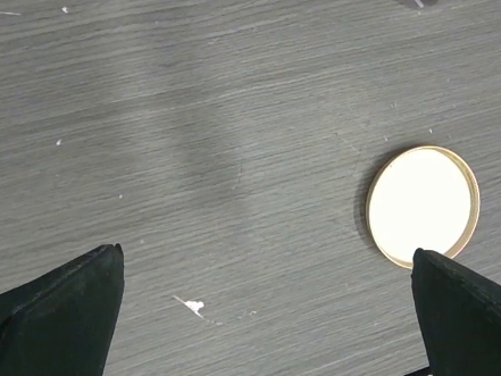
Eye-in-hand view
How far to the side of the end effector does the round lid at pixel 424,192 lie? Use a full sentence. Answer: The lateral shift required before the jaws line up with the round lid at pixel 424,192 is 10.7 centimeters to the right.
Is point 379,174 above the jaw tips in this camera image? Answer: Yes.
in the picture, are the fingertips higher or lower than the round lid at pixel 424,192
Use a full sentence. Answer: The fingertips are lower in the picture.
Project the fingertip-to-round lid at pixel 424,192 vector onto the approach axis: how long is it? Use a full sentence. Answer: The gripper's remaining advance to be level with the round lid at pixel 424,192 is 14.0 centimeters.
